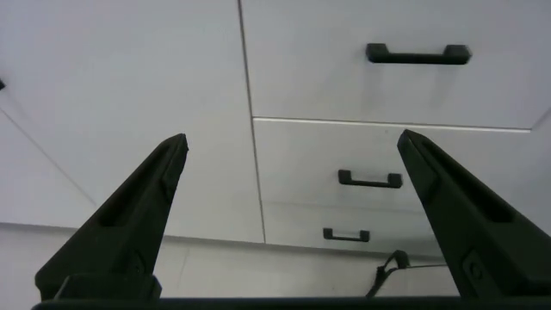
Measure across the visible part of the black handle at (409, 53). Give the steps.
Physical span ~ 10.3 cm
Edges: (366, 52), (471, 55)
Span in pixels = sqrt((471 - 366)**2 + (55 - 52)**2) = 105 px
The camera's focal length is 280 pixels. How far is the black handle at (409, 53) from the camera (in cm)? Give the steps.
Depth = focal length * physical span / span in pixels = 280 * 10.3 / 105 = 27.5 cm
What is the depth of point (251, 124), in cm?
39.0
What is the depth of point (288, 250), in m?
0.745
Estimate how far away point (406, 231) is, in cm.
58.3
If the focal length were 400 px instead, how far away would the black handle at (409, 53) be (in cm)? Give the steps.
Depth = focal length * physical span / span in pixels = 400 * 10.3 / 105 = 39.2 cm
